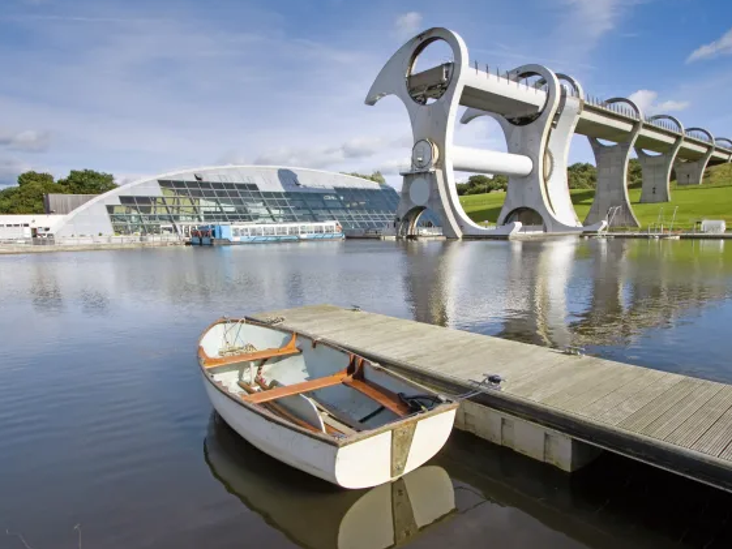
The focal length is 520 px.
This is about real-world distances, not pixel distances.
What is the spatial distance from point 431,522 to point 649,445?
305cm

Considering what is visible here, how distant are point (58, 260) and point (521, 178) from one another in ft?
183

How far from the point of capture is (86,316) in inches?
862

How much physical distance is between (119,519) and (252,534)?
1938mm

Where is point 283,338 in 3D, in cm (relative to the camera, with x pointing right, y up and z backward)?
(-187, -149, -1214)

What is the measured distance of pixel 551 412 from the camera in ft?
25.3

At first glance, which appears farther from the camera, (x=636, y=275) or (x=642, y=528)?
(x=636, y=275)

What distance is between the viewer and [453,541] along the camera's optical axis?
642 cm

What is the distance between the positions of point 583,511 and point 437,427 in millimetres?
2248

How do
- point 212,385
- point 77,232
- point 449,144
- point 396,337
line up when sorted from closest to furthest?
point 212,385 → point 396,337 → point 449,144 → point 77,232

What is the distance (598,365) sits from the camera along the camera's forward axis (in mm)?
9751

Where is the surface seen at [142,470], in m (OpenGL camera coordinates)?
(-3.59, -3.18, -8.63)

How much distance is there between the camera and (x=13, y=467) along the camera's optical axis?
8.99m

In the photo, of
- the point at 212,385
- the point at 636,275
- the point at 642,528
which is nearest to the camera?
the point at 642,528

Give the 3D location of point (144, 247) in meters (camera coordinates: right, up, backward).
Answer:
(-28.91, 3.57, -70.37)

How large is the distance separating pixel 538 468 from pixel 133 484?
20.5ft

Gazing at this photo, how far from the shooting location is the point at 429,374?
1013 cm

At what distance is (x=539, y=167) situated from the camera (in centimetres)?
6907

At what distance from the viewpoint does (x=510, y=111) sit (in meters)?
70.5

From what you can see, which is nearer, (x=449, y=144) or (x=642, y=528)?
(x=642, y=528)

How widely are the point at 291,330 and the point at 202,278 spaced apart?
22452mm

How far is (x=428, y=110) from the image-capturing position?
62507 millimetres

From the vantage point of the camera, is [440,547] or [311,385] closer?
[440,547]
